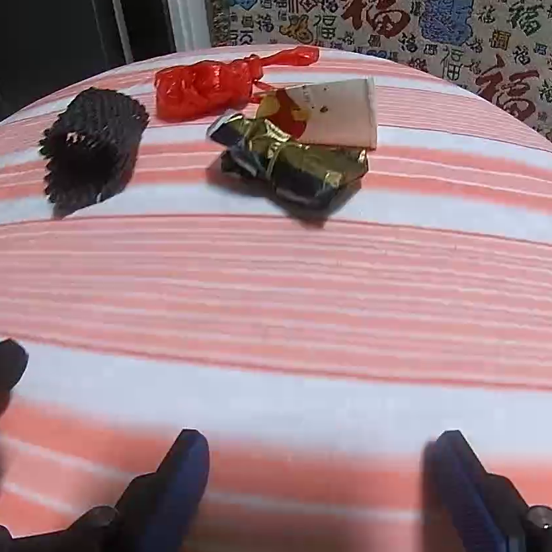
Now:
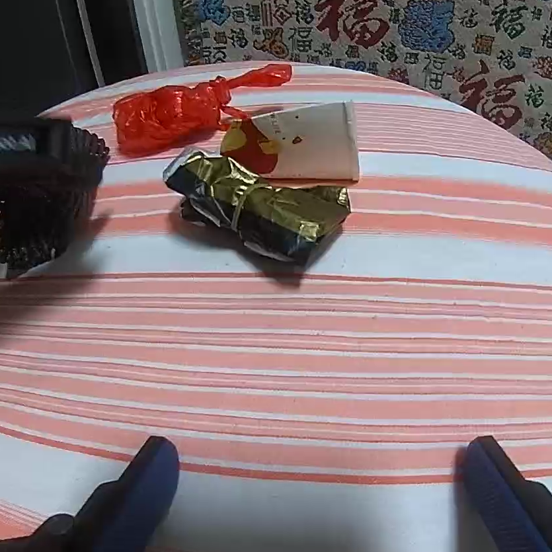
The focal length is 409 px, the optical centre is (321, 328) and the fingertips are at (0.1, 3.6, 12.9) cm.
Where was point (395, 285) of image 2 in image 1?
[406, 230]
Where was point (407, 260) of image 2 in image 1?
[417, 212]
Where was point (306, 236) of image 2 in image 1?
[331, 182]
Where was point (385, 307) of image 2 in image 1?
[396, 246]
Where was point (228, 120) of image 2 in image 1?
[260, 94]
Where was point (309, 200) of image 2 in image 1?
[334, 157]
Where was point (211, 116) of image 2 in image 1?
[245, 89]
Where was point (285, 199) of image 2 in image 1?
[313, 154]
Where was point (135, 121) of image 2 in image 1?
[176, 90]
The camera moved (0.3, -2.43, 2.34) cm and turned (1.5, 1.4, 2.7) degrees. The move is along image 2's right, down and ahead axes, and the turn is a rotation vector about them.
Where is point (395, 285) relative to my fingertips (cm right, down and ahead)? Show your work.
Same point in image 1: (406, 230)
Lens distortion: small
Corrected for the turn = (406, 230) rotated by (-1.5, -1.4, -2.7) degrees = (391, 238)
Shift in y = 238 - 285 = -47 px
Pixels from centre = 238 - 328 = -90 px
Depth = (focal length * move down - pixels from centre * move ahead) / shift = (409 * (-2.43) - (-90) * 2.34) / (-47) = (-993.87 - (-210.6)) / (-47) = -783.27 / (-47) = 16.7 cm
Right of the camera = (x - centre x) * depth / focal length = (395 - 321) * 16.7 / 409 = 3.0 cm
Down from the camera = (y - centre y) * depth / focal length = (285 - 328) * 16.7 / 409 = -1.8 cm
From the fingertips = (right, down, depth) - fingertips = (3.0, -1.8, 16.7) - (0.1, 3.6, 12.9) = (2.9, -5.4, 3.8) cm
Would the fingertips close on that exact spot? no
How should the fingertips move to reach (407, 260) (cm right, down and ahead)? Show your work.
Same point in image 1: (417, 212)
Lens distortion: too large to triangulate
Depth by eye ~ 16.9 cm
Right of the camera ~ 3.7 cm
Down from the camera ~ -2.9 cm
From the fingertips = (right, down, depth) - fingertips = (3.7, -2.9, 16.9) - (0.1, 3.6, 12.9) = (3.6, -6.5, 4.0) cm
Would the fingertips close on that exact spot? no
